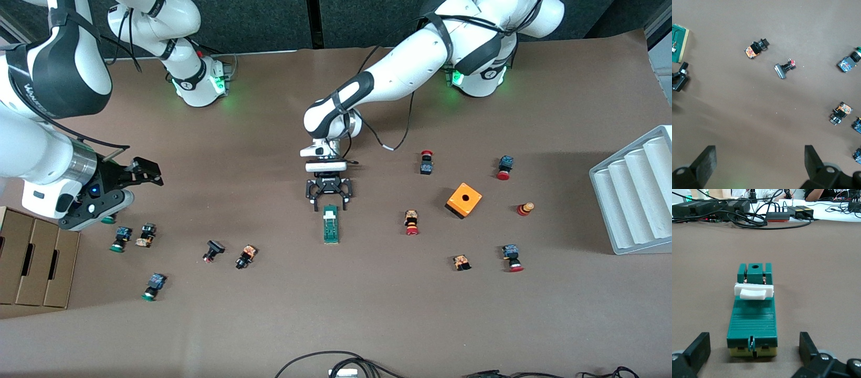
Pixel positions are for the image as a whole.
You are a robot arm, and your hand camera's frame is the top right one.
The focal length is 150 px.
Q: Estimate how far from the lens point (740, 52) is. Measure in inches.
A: 20.3 in, roughly.
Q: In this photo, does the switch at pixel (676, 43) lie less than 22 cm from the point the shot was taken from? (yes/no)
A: no
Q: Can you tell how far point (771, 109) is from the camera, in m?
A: It's about 0.541 m away.
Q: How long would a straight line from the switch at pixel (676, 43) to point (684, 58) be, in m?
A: Looks like 0.056 m.
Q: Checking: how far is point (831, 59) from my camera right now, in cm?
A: Its depth is about 47.5 cm.
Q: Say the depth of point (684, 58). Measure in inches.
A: It's roughly 21.7 in from the lens.
